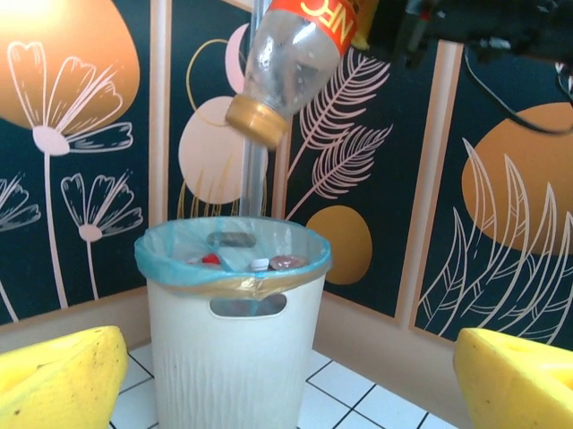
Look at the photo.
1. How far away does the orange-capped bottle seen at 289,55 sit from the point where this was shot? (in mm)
~208 millimetres
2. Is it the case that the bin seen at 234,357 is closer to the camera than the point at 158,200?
yep
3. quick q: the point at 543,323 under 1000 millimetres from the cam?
yep
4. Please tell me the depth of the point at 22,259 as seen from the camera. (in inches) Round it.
~22 inches
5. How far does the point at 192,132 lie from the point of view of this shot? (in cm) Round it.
~76 centimetres
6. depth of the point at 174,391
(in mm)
~451 millimetres
